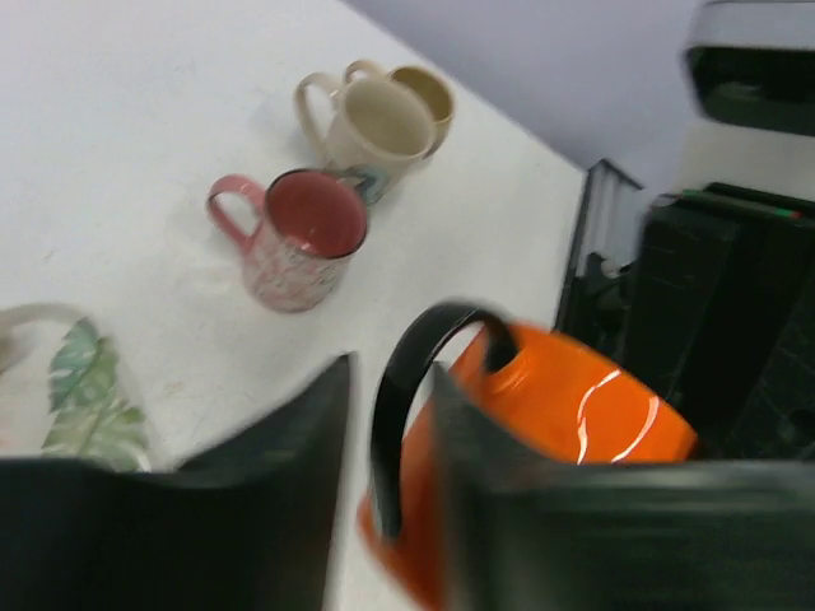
Q: Which of the black handle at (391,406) or the pink mug could the wrist camera touch with a shorter straight move?
A) the black handle
B) the pink mug
A: A
Q: Treating the image as a 2D array with row 0 at the bottom, is the pink mug in a lower-numbered row than the black handle?
A) no
B) yes
A: A
Q: If you read the image row by row starting at the top edge, which of the pink mug or the black handle comes up first?
A) the pink mug
B) the black handle
A: A
Q: Would the black handle need a longer hook than the pink mug to pull it in to the camera?
A) yes
B) no
A: B
